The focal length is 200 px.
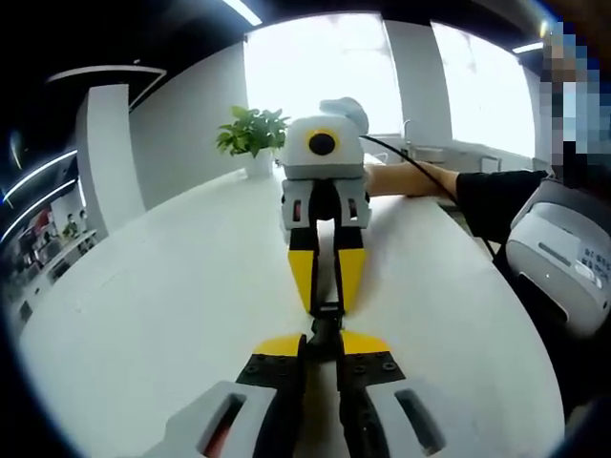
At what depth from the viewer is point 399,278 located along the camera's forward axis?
17.4 centimetres

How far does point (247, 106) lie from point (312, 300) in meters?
2.564

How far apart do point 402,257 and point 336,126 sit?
0.146m

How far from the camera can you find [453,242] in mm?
211

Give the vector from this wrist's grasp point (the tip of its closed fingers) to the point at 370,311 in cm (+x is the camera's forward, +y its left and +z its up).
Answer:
(2.0, -4.6, -0.4)

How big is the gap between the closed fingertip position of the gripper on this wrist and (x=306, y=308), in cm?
2.3

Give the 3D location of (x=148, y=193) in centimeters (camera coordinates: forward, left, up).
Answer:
(243.9, 274.5, 77.5)

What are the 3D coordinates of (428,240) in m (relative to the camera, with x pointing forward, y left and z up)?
(0.222, -0.141, -0.001)

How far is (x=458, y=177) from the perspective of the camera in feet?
0.955

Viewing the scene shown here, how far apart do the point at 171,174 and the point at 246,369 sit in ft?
10.657

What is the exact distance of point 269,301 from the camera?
0.551ft

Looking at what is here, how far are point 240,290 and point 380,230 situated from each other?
0.190m

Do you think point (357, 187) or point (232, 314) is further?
point (357, 187)

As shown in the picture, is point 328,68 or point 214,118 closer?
point 328,68

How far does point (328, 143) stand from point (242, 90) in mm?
2567

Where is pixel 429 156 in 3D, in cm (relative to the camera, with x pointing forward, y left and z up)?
(182.4, -126.0, 92.3)

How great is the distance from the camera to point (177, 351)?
0.380 feet

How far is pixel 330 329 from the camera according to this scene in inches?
4.86

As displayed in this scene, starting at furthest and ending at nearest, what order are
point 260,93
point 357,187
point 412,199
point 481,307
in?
point 260,93
point 412,199
point 357,187
point 481,307

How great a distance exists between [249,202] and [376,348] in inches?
18.17

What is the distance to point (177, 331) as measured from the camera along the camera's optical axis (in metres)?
0.135

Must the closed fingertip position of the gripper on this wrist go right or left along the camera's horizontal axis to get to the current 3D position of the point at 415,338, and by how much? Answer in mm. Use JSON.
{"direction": "right", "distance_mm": 72}

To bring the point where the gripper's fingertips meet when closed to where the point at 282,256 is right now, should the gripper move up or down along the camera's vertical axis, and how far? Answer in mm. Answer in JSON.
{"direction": "up", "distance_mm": 31}

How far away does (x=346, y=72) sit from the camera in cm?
167.6

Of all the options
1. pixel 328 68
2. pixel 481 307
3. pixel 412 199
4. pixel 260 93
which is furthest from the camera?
pixel 260 93

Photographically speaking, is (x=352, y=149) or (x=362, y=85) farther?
(x=362, y=85)

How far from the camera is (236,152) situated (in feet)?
2.824
